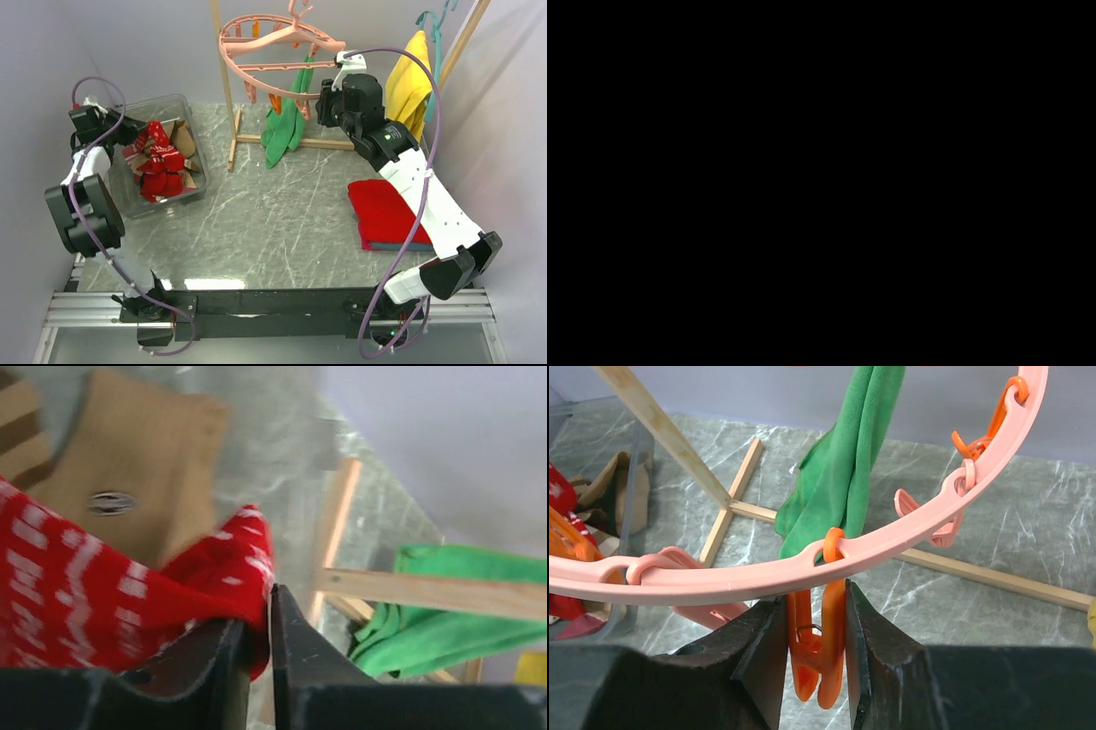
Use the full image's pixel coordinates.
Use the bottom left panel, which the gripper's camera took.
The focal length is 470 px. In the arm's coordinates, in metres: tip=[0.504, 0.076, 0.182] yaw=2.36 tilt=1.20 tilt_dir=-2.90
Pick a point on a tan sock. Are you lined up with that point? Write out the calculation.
Tan sock: at (134, 451)
Spot straight below the gripper: (28, 574)
Offset right in the picture ≈ 0.045 m
Offset up in the picture ≈ 0.073 m
Picture right, in the arm's axes = (cos(yaw), sin(yaw)) = (cos(2.36), sin(2.36)) = (-0.710, 0.704)
Picture up, in the arm's axes = (-sin(yaw), cos(yaw)) = (-0.704, -0.710)
Move = offset right · picture right + offset up · picture up = 0.045 · (-0.710, 0.704) + 0.073 · (-0.704, -0.710) = (-0.083, -0.020) m
Target = tip + move = (0.504, 0.076) + (-0.083, -0.020) = (0.421, 0.056) m
Distance to move = √((-0.083)² + (-0.020)²) = 0.085 m
Lined up (within 0.02 m)? 0.085 ≥ 0.02, so no
